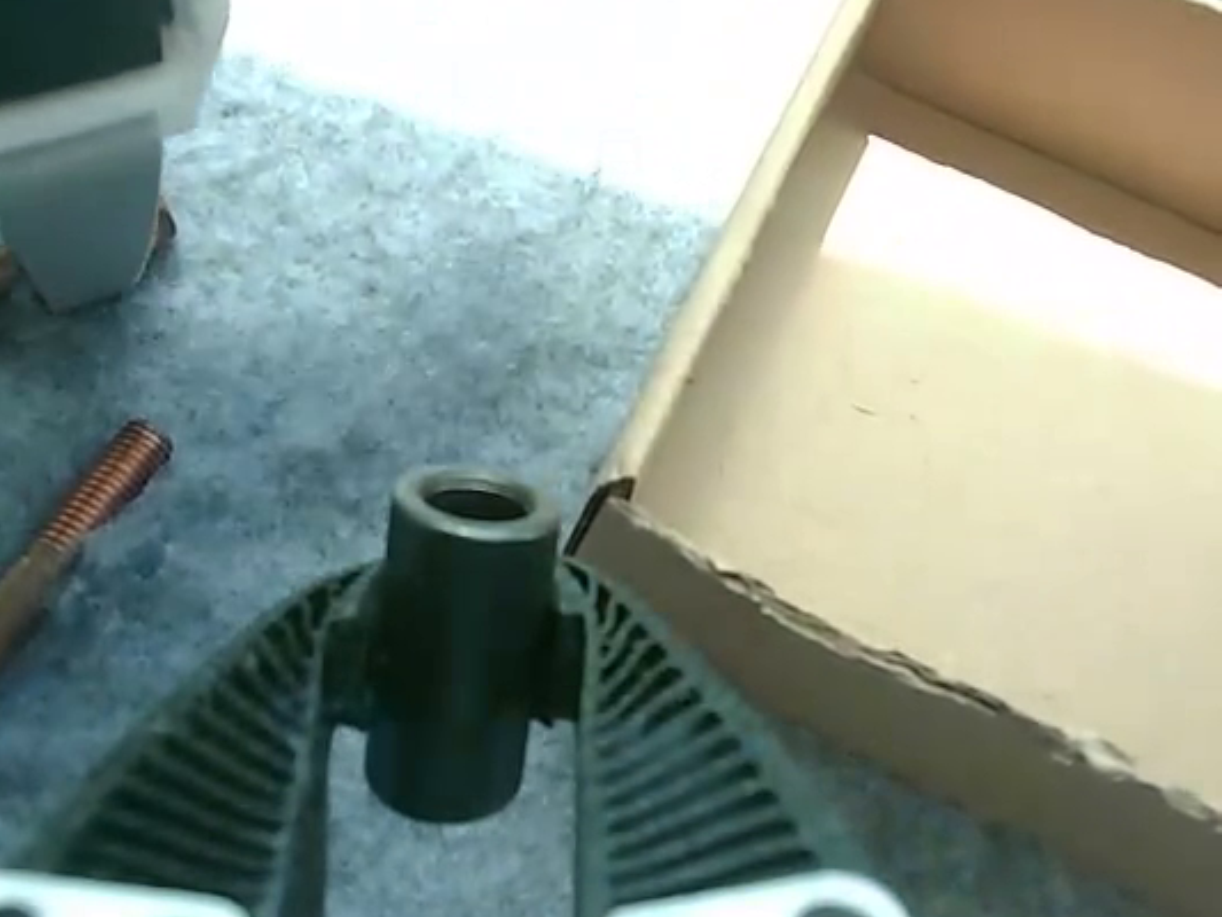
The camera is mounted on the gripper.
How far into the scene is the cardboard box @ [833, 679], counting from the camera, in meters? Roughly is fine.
0.14 m

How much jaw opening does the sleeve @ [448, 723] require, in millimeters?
20 mm

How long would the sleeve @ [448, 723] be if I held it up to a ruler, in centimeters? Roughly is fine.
4 cm

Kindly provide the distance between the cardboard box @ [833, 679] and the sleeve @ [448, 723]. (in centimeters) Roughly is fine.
6 cm

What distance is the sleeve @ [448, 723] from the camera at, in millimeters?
107 mm

